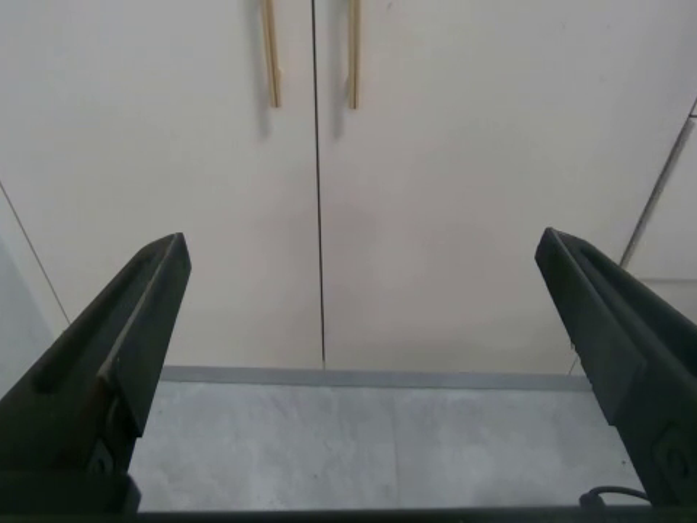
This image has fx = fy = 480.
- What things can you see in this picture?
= White cabinet doors, gold handles, grey floor, black gripper fingers, a black cable
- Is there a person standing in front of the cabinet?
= No, there is nobody in view.
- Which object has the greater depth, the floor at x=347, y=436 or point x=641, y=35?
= floor at x=347, y=436
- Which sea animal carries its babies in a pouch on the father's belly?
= The male seahorse carries the babies in his pouch.
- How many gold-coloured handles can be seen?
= There are two gold-coloured handles.
